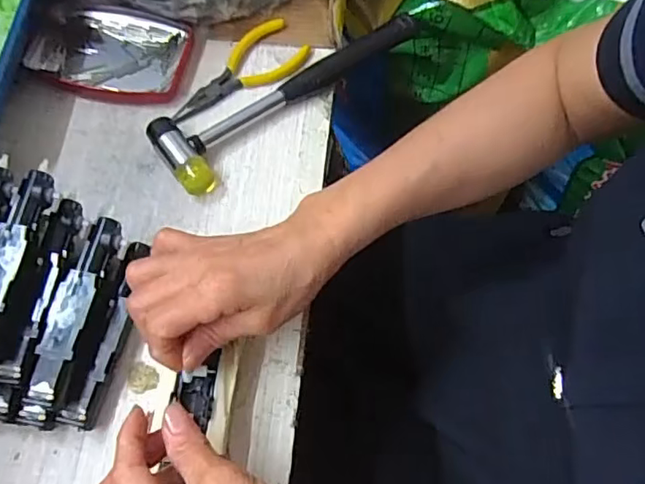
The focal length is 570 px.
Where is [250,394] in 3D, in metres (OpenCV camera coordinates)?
(-0.046, 0.097, 0.360)

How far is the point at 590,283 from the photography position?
253 millimetres

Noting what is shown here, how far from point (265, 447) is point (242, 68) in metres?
0.289

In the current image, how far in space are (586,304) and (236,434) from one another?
0.709ft

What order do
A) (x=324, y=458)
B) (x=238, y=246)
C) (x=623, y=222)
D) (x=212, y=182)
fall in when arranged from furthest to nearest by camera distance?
1. (x=324, y=458)
2. (x=212, y=182)
3. (x=238, y=246)
4. (x=623, y=222)

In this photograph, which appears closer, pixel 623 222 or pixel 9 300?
pixel 623 222

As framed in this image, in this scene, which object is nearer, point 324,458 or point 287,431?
point 287,431

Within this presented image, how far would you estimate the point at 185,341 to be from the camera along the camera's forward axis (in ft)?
1.026

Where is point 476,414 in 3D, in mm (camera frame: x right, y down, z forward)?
(99, 111, 365)

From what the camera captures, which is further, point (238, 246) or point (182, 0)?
point (182, 0)

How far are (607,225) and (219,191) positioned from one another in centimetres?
26.3

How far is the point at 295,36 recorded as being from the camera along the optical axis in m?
0.471

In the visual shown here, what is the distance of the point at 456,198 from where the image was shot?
36.4cm

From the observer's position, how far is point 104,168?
0.422m

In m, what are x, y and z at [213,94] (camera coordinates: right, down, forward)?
(-0.085, -0.115, 0.442)

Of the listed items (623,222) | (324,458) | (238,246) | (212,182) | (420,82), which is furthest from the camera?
(420,82)

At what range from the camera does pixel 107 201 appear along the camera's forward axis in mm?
411

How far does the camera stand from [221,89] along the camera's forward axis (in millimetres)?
442

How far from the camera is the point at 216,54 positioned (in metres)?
0.467

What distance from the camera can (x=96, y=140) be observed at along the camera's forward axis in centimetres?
43.2

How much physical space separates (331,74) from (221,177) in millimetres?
118

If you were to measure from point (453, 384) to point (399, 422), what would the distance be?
108mm

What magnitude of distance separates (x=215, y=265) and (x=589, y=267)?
0.593 feet
